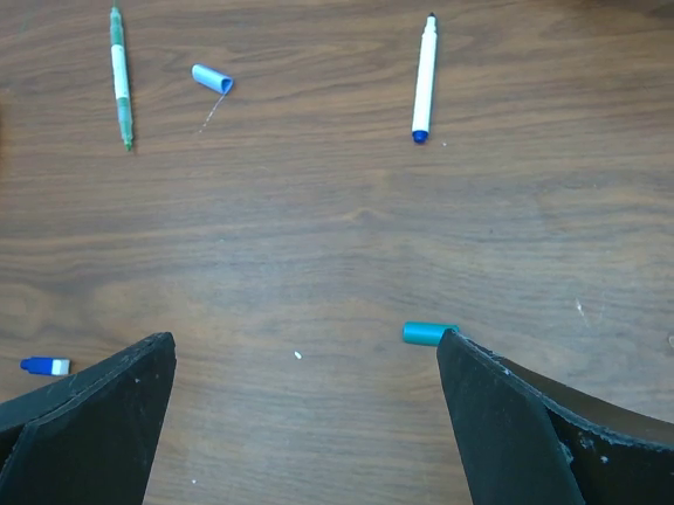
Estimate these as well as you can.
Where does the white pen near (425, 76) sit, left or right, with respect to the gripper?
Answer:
Right for the white pen near (425, 76).
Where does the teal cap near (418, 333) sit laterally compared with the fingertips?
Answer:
6.4 cm right to line up with the teal cap near (418, 333).
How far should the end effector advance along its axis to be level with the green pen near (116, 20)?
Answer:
32.8 cm forward.
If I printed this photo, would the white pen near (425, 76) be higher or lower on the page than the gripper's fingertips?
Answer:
The white pen near (425, 76) is higher in the photo.
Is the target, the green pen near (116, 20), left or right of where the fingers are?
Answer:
Left, judging by the image.
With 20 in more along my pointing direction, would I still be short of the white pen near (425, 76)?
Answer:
No.
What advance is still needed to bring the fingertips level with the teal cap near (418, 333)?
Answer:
6.7 cm along the approach axis.
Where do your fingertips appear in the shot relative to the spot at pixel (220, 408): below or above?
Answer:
The fingertips appear above the spot at pixel (220, 408) in the shot.
